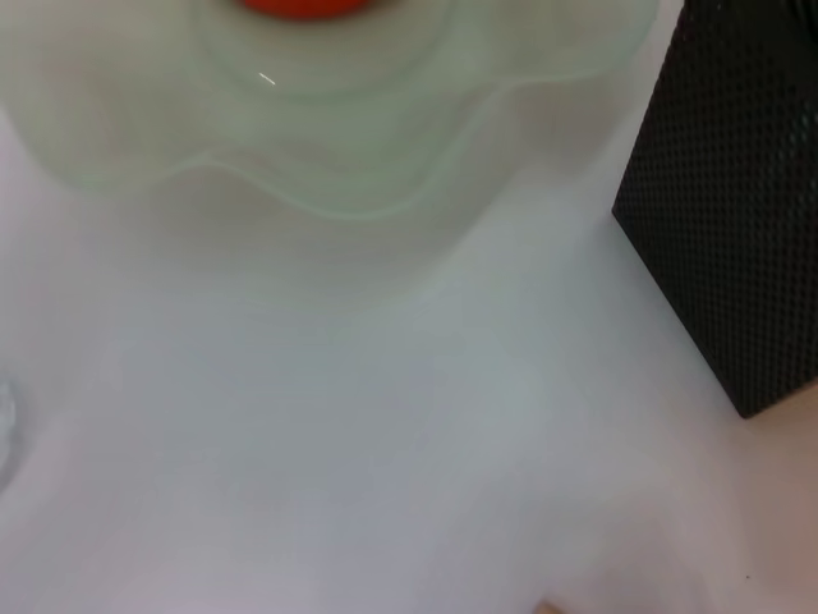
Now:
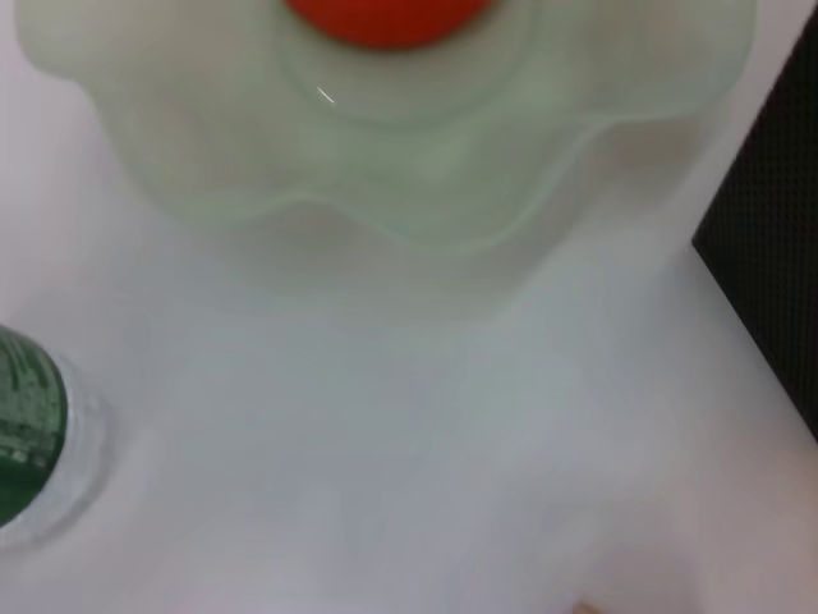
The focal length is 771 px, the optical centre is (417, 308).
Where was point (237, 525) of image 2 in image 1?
[151, 513]
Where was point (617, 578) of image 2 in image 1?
[540, 551]
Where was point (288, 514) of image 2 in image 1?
[205, 500]
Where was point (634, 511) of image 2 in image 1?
[556, 482]
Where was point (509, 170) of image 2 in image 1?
[430, 144]
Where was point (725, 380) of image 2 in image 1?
[645, 349]
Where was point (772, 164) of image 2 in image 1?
[676, 124]
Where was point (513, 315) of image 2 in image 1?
[435, 290]
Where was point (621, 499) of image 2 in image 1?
[543, 471]
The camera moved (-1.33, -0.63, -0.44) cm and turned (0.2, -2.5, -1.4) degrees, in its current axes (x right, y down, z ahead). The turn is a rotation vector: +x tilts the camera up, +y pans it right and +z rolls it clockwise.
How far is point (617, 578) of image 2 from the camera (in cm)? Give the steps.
Same point in image 1: (540, 551)
Lens distortion: small
Without the rotation = (540, 551) rotated by (-0.2, 2.5, 1.4) degrees = (569, 559)
Disparity in x = 569 - 617 = -48 px
Pixels from centre = 569 - 417 = 152 px
Depth = (focal length * move right - pixels from centre * move ahead) / disparity = (771 * (-1.33) - 152 * (-0.44)) / (-48) = (-1025.43 - (-66.88)) / (-48) = -958.55 / (-48) = 20.0 cm
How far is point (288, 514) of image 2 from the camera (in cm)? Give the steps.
Same point in image 1: (205, 500)
Lens distortion: small
Without the rotation = (205, 500) rotated by (-0.2, 2.5, 1.4) degrees = (236, 496)
Disparity in x = 236 - 288 = -52 px
Pixels from centre = 236 - 417 = -181 px
Depth = (focal length * move right - pixels from centre * move ahead) / disparity = (771 * (-1.33) - (-181) * (-0.44)) / (-52) = (-1025.43 - 79.64) / (-52) = -1105.07 / (-52) = 21.3 cm
